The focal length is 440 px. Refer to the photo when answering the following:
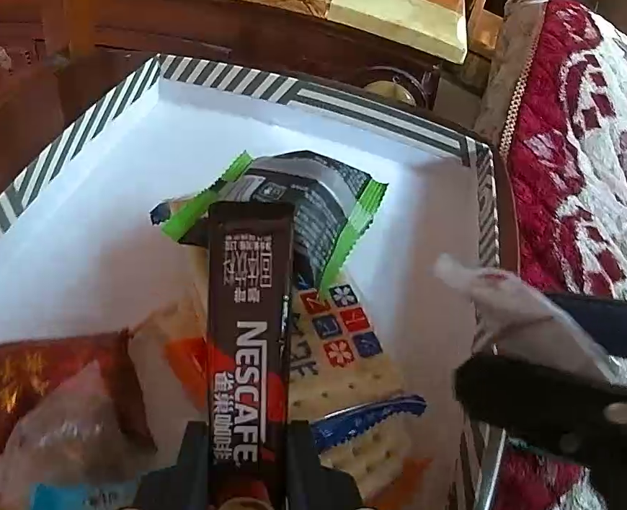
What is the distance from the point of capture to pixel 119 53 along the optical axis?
13.33 inches

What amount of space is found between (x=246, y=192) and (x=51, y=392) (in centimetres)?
9.5

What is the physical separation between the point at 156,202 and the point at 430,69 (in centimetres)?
41.8

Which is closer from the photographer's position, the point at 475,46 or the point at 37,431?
the point at 37,431

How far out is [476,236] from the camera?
0.229 metres

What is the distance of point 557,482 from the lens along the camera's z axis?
18.3cm

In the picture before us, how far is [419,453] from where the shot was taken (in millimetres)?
153

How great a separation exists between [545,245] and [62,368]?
311 millimetres

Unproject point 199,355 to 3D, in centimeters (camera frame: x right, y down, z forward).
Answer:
(-4.0, 3.6, 15.1)

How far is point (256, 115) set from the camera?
0.919ft

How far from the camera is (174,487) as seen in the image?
0.081m

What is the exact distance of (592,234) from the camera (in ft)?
1.030

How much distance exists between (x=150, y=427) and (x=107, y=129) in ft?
0.589

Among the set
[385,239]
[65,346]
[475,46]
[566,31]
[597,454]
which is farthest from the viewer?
[475,46]

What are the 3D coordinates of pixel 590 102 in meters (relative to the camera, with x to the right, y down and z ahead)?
(0.316, -0.180, 0.409)

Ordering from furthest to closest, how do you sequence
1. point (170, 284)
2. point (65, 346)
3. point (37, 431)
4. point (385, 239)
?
point (385, 239) > point (170, 284) > point (65, 346) > point (37, 431)

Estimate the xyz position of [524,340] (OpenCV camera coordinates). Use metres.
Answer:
(0.052, 0.018, 0.097)

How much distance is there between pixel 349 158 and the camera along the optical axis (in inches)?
10.81

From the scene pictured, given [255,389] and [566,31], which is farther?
[566,31]

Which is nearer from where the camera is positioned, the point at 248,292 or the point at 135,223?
the point at 248,292

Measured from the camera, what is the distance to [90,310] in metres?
0.176

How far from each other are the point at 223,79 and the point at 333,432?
22.9 cm

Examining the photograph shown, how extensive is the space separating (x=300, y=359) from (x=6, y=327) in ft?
0.438
